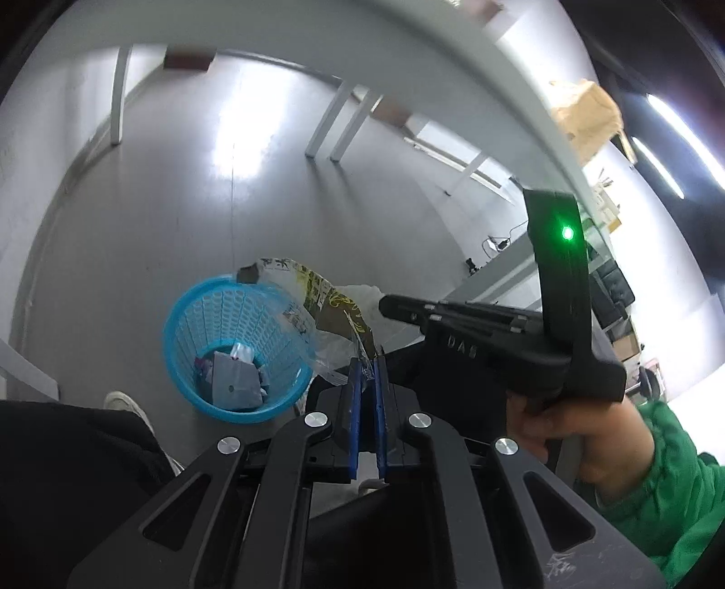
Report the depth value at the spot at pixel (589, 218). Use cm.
37.7
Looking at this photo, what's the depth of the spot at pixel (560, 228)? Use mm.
109
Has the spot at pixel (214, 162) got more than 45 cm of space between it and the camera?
Yes.
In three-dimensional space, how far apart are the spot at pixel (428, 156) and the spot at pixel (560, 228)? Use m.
2.622
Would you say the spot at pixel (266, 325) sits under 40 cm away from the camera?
No.
